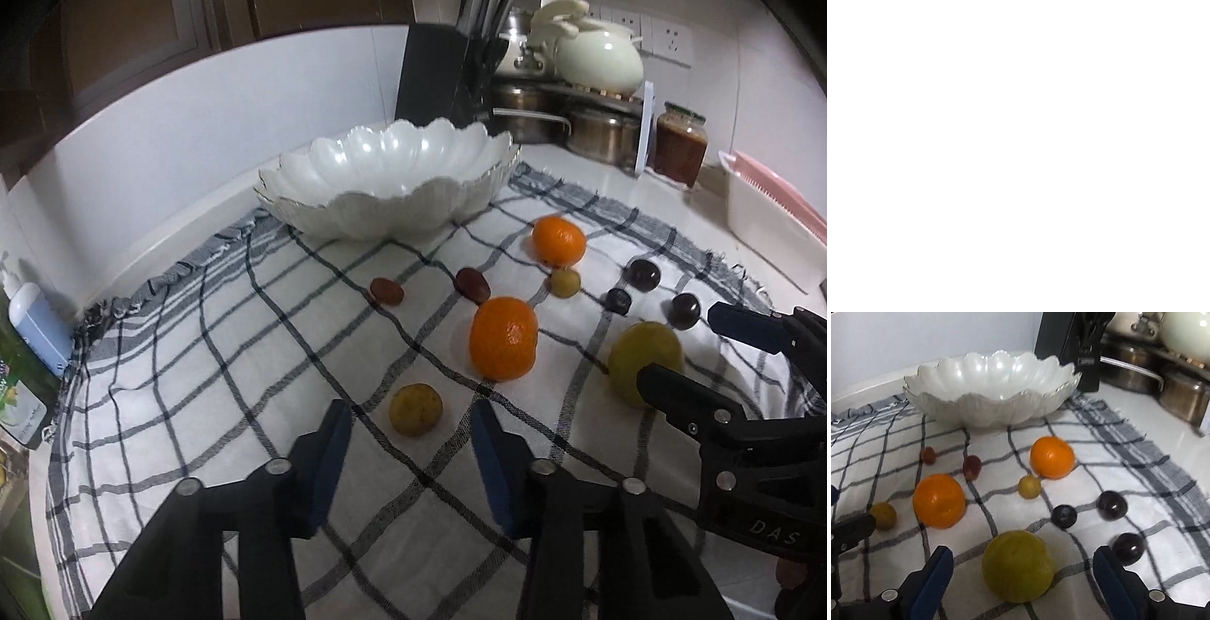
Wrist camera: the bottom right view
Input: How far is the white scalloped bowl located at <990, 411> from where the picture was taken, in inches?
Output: 10.2 in
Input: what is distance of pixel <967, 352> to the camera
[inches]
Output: 18.9 in
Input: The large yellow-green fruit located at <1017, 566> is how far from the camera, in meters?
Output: 0.120 m
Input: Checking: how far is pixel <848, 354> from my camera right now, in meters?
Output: 0.351 m
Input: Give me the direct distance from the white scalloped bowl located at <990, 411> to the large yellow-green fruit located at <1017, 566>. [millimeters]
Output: 186 mm
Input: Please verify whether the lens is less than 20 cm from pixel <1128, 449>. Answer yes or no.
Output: no
